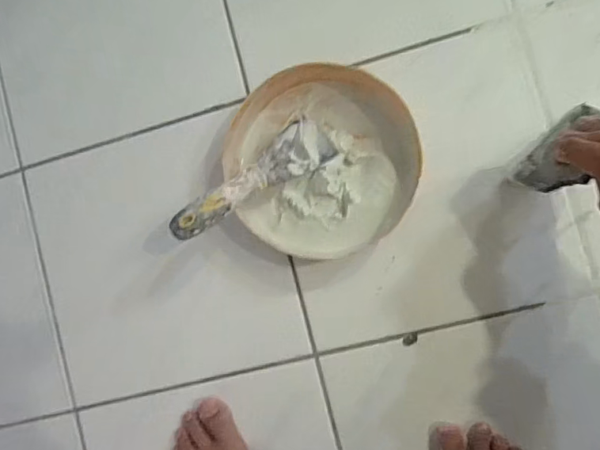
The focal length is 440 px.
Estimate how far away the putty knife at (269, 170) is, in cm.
45.7
